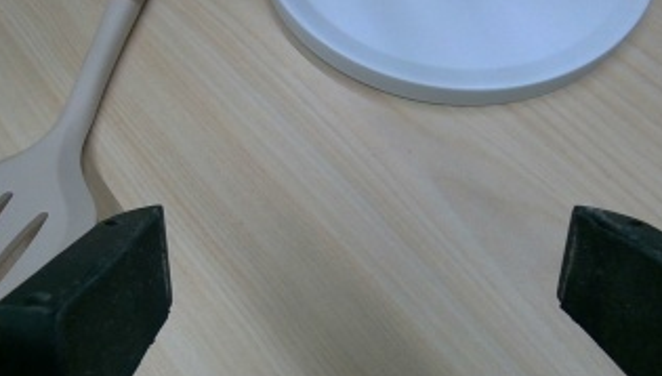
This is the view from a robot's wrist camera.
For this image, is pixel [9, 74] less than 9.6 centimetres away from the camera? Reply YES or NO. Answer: NO
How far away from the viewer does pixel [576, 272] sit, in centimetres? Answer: 9.4
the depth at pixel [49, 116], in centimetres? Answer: 21.7
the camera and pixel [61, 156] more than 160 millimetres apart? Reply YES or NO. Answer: YES
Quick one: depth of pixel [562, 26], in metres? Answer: 0.221
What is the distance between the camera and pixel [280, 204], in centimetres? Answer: 20.0
